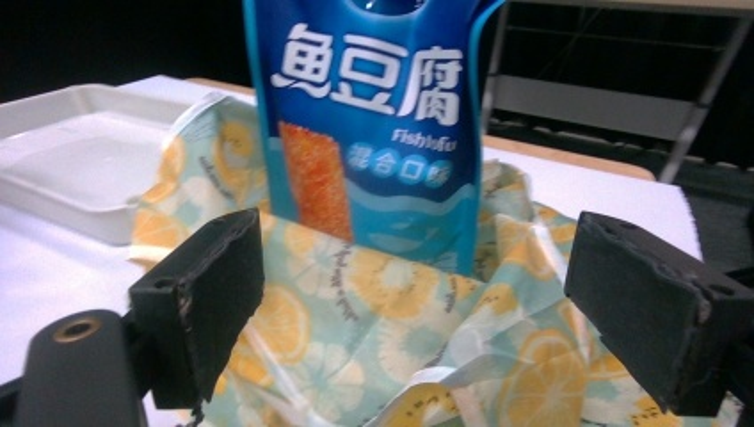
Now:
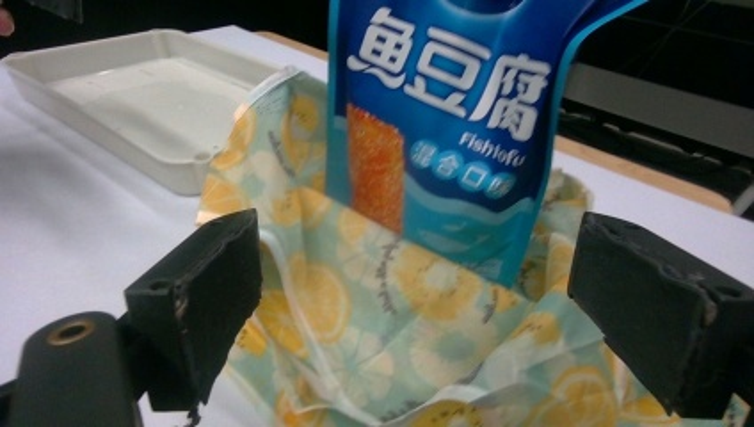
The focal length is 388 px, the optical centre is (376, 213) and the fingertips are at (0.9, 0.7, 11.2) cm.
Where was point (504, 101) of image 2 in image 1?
[427, 92]
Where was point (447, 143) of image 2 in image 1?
[381, 141]
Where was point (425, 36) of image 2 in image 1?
[343, 43]
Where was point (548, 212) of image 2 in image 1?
[492, 199]
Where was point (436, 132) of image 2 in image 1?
[369, 133]
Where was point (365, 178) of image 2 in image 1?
[308, 193]
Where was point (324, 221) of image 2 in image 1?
[270, 239]
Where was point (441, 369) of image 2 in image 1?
[413, 366]
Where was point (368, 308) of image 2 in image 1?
[329, 319]
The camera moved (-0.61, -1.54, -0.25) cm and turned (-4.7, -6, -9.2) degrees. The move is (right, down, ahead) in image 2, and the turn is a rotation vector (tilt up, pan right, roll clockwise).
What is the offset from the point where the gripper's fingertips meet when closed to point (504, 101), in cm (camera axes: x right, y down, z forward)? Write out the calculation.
Same point in image 1: (427, 92)
Lens distortion: small
With the camera's turn undone = (427, 92) rotated by (4.7, 6, 9.2) degrees = (494, 67)
Disparity in y = 67 − 101 = -34 px
Pixels from centre = 67 − 213 = -146 px
Depth = (focal length × move down − pixels from centre × move ahead) / disparity = (388 × (-1.54) − (-146) × (-0.25)) / (-34) = (-597.52 − 36.5) / (-34) = -634.02 / (-34) = 18.6 cm
Right of the camera = (x − centre x) × depth / focal length = (504 − 376) × 18.6 / 388 = 6.1 cm
Down from the camera = (y − centre y) × depth / focal length = (101 − 213) × 18.6 / 388 = -5.4 cm
From the fingertips = (right, down, depth) − fingertips = (6.1, -5.4, 18.6) − (0.9, 0.7, 11.2) = (5.2, -6.1, 7.4) cm
If I closed now, would that point be between the fingertips? no
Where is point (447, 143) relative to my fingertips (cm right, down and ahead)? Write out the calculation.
Same point in image 1: (381, 141)
Lens distortion: small
With the camera's turn undone = (381, 141) rotated by (4.7, 6, 9.2) degrees = (437, 112)
Disparity in y = 112 − 143 = -31 px
Pixels from centre = 112 − 213 = -101 px
Depth = (focal length × move down − pixels from centre × move ahead) / disparity = (388 × (-1.54) − (-101) × (-0.25)) / (-31) = (-597.52 − 25.25) / (-31) = -622.77 / (-31) = 20.1 cm
Right of the camera = (x − centre x) × depth / focal length = (447 − 376) × 20.1 / 388 = 3.7 cm
Down from the camera = (y − centre y) × depth / focal length = (143 − 213) × 20.1 / 388 = -3.6 cm
From the fingertips = (right, down, depth) − fingertips = (3.7, -3.6, 20.1) − (0.9, 0.7, 11.2) = (2.8, -4.3, 8.9) cm
If I closed now, would that point be between the fingertips? no
